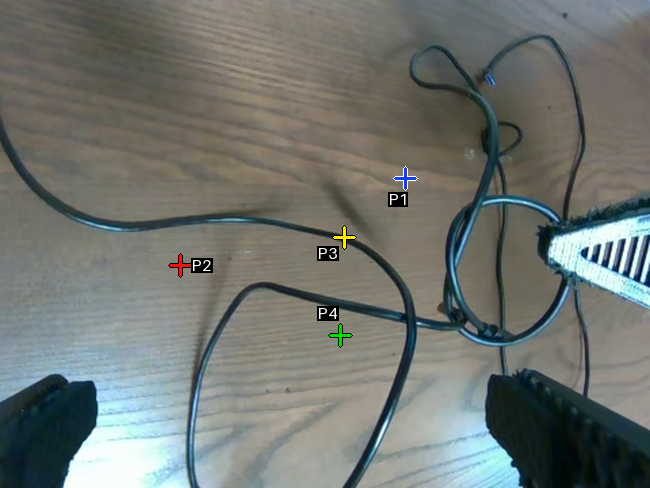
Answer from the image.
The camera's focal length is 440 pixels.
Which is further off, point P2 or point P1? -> point P1
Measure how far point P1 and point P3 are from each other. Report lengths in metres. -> 0.096 m
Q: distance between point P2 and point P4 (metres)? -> 0.147 m
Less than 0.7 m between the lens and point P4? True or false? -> true
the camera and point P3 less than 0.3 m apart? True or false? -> false
